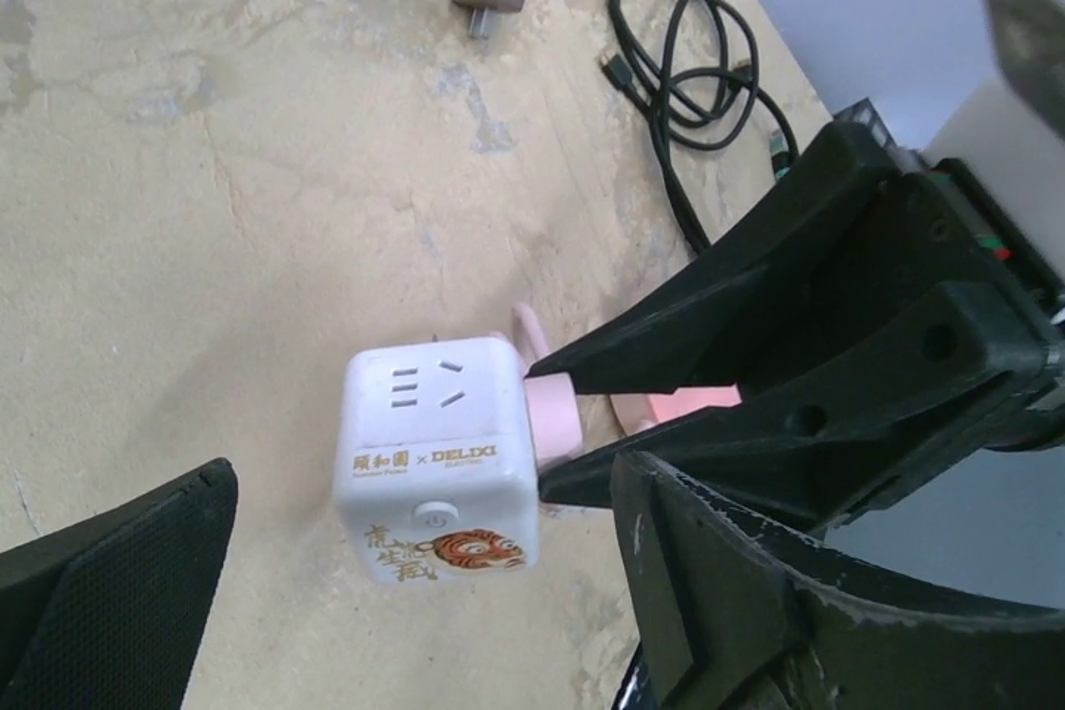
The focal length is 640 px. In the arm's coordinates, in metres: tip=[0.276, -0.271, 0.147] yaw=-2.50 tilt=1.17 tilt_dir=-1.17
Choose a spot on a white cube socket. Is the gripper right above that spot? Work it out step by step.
White cube socket: at (437, 503)
Where the gripper would land: (388, 472)
Offset right in the image: about 0.014 m
Offset up in the image: about -0.008 m
Image right, in the arm's axes = (cos(yaw), sin(yaw)) = (cos(-2.50), sin(-2.50)) = (-0.801, -0.598)
Image up, in the arm's axes = (-sin(yaw), cos(yaw)) = (0.598, -0.801)
Move = offset right * image right + offset up * image up = 0.014 * (-0.801, -0.598) + (-0.008) * (0.598, -0.801) = (-0.016, -0.002) m
Goal = tip + move = (0.276, -0.271) + (-0.016, -0.002) = (0.260, -0.273) m
Length of the move = sqrt((-0.016)^2 + (-0.002)^2) = 0.016 m
Lined up (within 0.02 m)? 0.016 < 0.02, so yes
